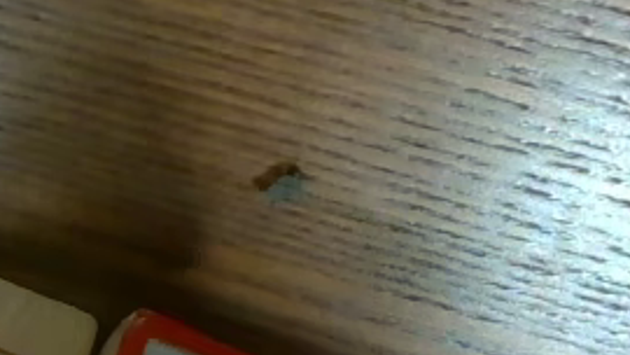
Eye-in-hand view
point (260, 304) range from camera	11 centimeters
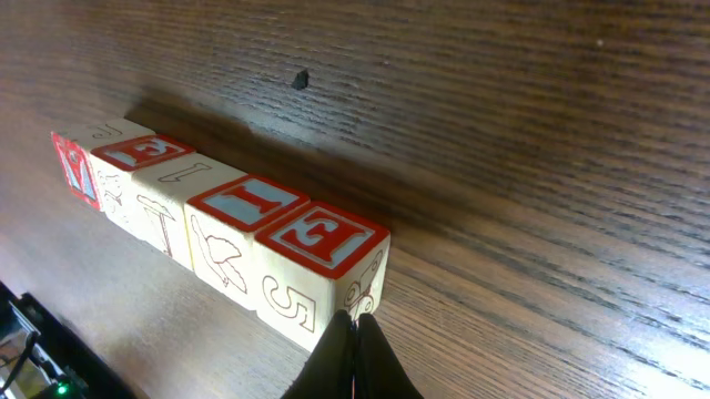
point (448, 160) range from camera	9 centimeters
